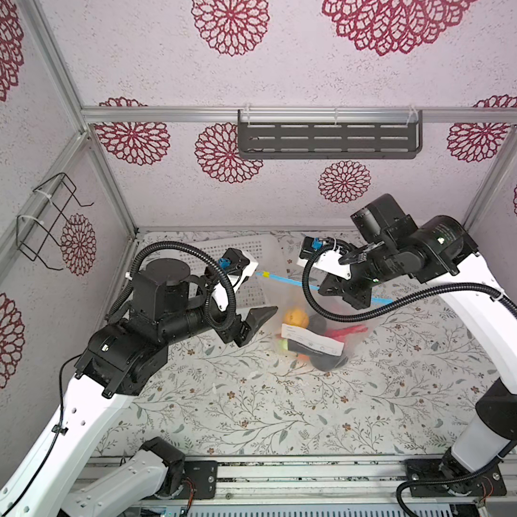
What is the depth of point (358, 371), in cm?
91.4
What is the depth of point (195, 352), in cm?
94.2
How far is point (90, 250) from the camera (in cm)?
103.1
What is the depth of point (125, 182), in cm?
112.6
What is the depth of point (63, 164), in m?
0.871
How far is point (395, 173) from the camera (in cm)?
112.5
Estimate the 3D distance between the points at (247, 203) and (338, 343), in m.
0.637
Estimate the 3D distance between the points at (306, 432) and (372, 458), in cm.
15.4
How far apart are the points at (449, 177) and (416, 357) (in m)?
0.590
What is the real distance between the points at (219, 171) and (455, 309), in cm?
84.5
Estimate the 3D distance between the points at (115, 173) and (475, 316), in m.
1.059
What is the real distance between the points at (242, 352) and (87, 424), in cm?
56.1
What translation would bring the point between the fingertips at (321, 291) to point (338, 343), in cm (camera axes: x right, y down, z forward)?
4.4, 11.3, 6.5
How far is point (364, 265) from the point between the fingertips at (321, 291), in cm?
13.9
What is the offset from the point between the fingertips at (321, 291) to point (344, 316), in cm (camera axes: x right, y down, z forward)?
1.1, 1.7, -19.6
